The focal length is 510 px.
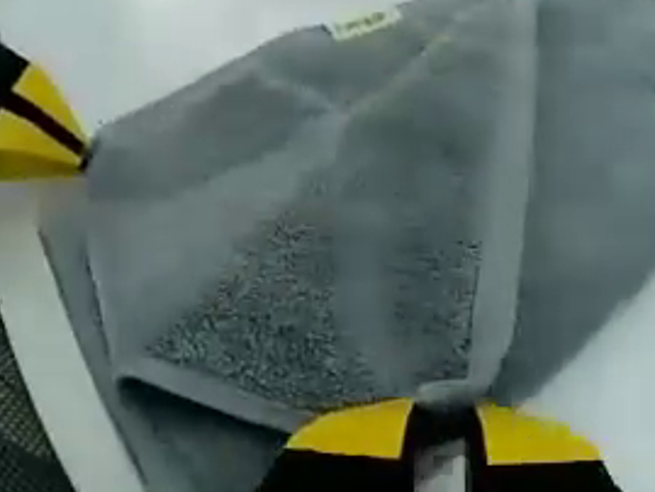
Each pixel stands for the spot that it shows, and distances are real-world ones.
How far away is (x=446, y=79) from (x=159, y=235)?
13.1 centimetres

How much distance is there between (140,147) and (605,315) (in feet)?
0.639

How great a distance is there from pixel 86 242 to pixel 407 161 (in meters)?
0.133

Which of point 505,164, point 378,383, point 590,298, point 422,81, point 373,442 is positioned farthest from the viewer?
point 422,81

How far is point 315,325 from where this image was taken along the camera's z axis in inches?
5.78

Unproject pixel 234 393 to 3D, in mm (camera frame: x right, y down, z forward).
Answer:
(-28, 42, 143)

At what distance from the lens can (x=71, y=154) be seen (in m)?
0.209

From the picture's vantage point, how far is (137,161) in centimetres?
20.7

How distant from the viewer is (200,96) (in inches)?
8.64

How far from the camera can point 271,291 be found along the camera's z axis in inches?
6.27

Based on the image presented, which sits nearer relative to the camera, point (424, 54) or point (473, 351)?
point (473, 351)

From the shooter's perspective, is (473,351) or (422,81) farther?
(422,81)

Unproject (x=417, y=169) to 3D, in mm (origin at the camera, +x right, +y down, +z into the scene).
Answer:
(32, -27, 180)

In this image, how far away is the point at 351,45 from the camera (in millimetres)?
229

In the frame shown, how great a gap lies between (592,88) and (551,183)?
0.064 meters

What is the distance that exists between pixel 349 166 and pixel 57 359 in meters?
0.133

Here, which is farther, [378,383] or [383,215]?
[383,215]

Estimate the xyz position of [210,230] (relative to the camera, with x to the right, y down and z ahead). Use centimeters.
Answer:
(-4.2, -0.5, 18.1)

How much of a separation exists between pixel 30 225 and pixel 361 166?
0.152 m

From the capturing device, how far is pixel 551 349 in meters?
0.153

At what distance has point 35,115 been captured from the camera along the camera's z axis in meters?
0.201

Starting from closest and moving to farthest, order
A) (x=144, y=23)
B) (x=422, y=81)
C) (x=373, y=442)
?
1. (x=373, y=442)
2. (x=422, y=81)
3. (x=144, y=23)

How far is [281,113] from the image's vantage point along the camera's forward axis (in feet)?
0.688
